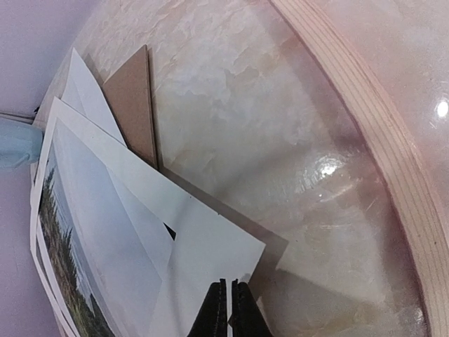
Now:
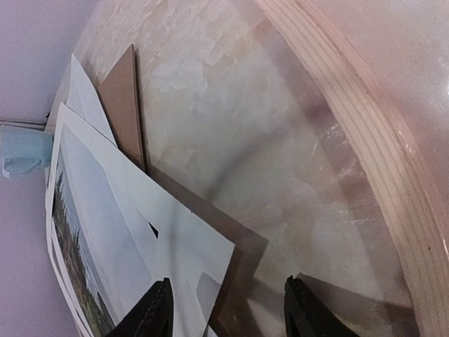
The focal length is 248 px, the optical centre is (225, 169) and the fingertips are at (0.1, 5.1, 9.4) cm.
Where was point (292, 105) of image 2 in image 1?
[316, 121]
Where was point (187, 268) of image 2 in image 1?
[208, 268]
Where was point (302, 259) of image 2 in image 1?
[320, 258]
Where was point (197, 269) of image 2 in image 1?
[220, 268]
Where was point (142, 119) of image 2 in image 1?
[155, 120]
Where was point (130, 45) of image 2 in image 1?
[142, 46]
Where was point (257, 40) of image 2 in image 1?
[284, 57]
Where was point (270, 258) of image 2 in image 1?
[289, 257]
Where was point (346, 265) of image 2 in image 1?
[361, 262]
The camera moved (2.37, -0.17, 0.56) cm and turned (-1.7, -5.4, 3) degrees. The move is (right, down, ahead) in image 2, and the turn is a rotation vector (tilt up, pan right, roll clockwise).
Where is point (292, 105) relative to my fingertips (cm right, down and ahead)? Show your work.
Same point in image 1: (316, 121)
Lens distortion: small
Corrected for the turn = (316, 121) rotated by (1.7, 5.4, -3) degrees = (341, 106)
Shift in x = 341 - 292 = 49 px
Pixels from centre = 341 - 225 = 116 px
Depth = (focal length × move right - pixels from centre × move ahead) / shift = (248 × 2.37 - 116 × 0.56) / 49 = (587.76 - 64.96) / 49 = 522.8 / 49 = 10.7 cm
Right of the camera ≈ 3.0 cm
Down from the camera ≈ -2.9 cm
From the fingertips = (right, down, depth) - fingertips = (3.0, -2.9, 10.7) - (0.1, 5.1, 9.4) = (2.9, -8.0, 1.3) cm
Between the fingers? no
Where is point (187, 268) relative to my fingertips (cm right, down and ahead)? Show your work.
Same point in image 1: (208, 268)
Lens distortion: small
Corrected for the turn = (208, 268) rotated by (1.7, 5.4, -3) degrees = (236, 260)
Shift in x = 236 - 187 = 49 px
Pixels from centre = 236 - 225 = 11 px
Depth = (focal length × move right - pixels from centre × move ahead) / shift = (248 × 2.37 - 11 × 0.56) / 49 = (587.76 - 6.16) / 49 = 581.6 / 49 = 11.9 cm
Right of the camera ≈ -1.9 cm
Down from the camera ≈ 5.1 cm
From the fingertips = (right, down, depth) - fingertips = (-1.9, 5.1, 11.9) - (0.1, 5.1, 9.4) = (-2.0, 0.0, 2.5) cm
Between the fingers? no
